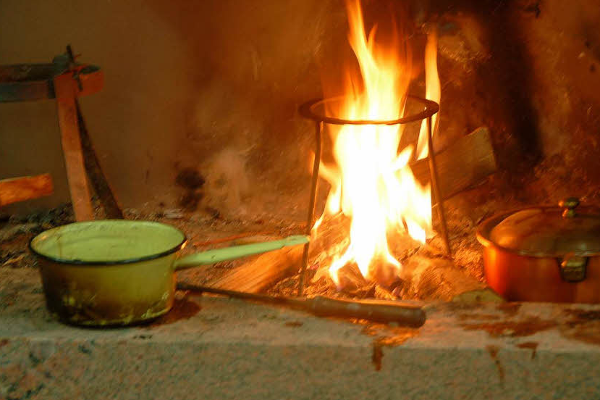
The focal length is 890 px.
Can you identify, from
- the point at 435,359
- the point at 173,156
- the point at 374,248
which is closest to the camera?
the point at 435,359

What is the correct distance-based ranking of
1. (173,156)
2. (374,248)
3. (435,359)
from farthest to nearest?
(173,156) > (374,248) > (435,359)

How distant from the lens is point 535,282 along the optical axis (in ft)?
7.62

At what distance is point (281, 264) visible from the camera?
8.83ft

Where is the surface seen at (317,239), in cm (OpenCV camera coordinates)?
(6, 13, 291)

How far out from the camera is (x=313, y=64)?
3.18m

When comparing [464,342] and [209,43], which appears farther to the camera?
[209,43]

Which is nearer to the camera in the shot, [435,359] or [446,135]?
[435,359]

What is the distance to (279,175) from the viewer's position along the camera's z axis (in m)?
3.28

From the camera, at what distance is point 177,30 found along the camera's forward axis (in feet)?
10.3

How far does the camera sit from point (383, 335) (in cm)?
198

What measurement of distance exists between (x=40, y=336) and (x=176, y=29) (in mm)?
1475

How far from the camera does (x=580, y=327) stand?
199 cm

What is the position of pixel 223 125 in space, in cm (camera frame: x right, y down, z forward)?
(-28, -27, 324)

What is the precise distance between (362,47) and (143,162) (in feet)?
2.96

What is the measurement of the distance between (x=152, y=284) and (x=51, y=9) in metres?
1.52

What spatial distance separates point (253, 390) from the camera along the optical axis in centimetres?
197

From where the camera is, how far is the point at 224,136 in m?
3.25

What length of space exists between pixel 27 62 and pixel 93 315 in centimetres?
146

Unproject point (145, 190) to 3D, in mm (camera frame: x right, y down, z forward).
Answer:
(-568, -36, 3286)

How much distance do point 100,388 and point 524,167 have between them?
1.80 meters

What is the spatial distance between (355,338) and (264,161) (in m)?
1.40

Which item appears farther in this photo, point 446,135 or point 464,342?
point 446,135
